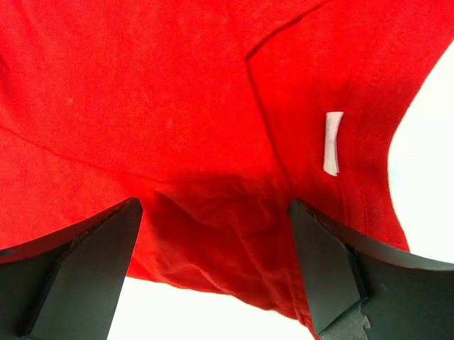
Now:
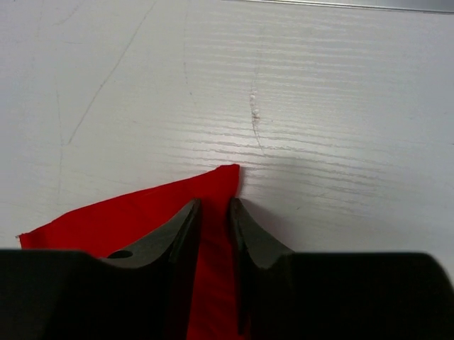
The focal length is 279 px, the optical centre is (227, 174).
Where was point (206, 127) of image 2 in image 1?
out of view
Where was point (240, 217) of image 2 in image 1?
on the gripper
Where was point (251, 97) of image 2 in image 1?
out of view
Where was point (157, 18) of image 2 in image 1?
out of view
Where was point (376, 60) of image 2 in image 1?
out of view
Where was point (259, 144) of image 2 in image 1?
out of view
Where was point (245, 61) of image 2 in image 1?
out of view
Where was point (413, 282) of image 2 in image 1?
on the gripper
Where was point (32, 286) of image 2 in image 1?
on the gripper
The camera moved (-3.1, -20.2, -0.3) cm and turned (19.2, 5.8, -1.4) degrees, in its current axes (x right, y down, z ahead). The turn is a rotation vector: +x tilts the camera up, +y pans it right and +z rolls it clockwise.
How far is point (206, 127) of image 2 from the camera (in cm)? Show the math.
In image 1: out of view, so can't triangulate
Depth ~ 15.8 cm
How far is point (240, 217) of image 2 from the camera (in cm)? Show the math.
In image 1: it moves with the camera, so can't triangulate
Depth ~ 11.7 cm
